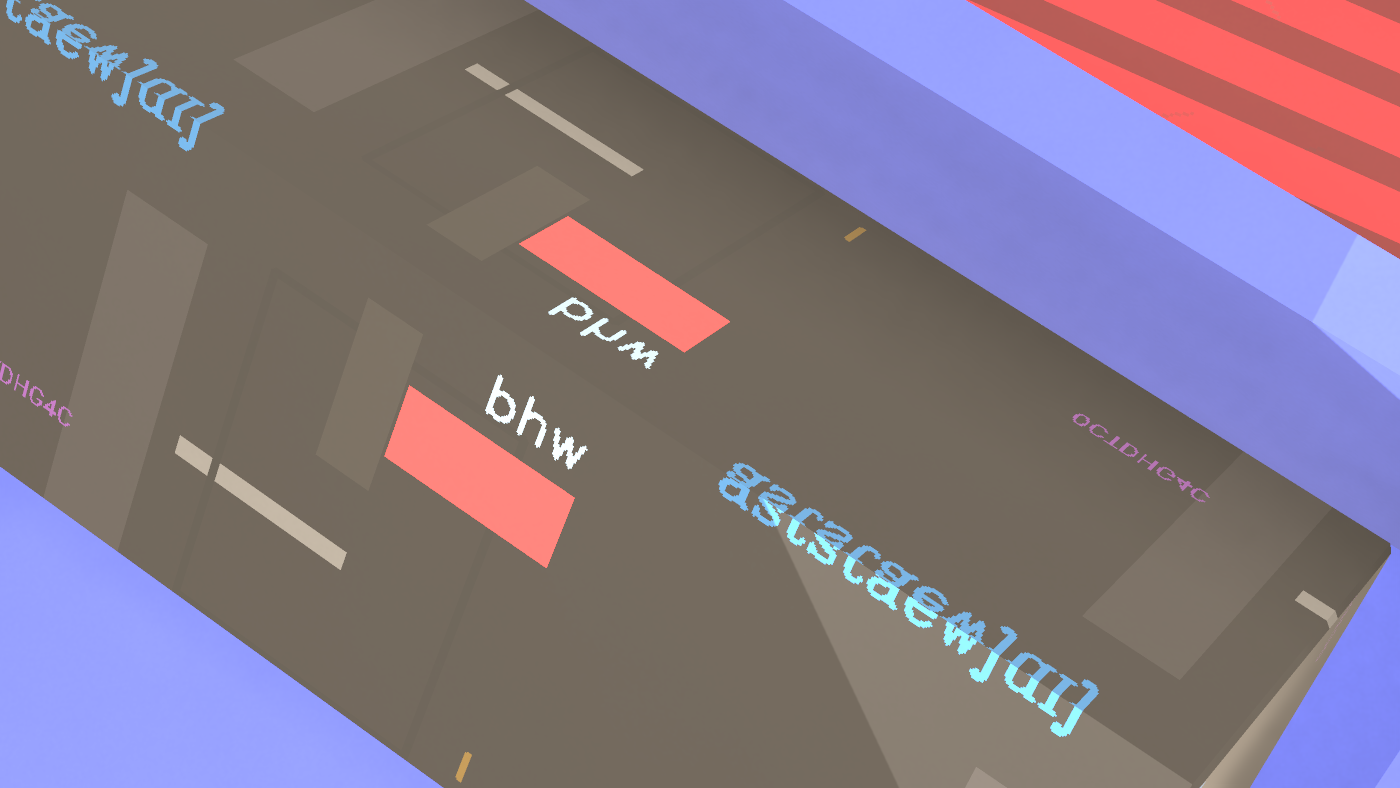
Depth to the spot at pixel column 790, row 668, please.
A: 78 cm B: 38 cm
B: 38 cm
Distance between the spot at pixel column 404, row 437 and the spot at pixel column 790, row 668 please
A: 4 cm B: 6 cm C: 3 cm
B: 6 cm
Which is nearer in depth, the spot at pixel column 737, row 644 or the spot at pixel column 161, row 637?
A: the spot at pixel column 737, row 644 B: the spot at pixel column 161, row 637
A: the spot at pixel column 737, row 644
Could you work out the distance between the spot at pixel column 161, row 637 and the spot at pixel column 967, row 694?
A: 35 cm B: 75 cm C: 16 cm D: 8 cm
C: 16 cm
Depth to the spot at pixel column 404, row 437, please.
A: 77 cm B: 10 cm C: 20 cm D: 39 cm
D: 39 cm
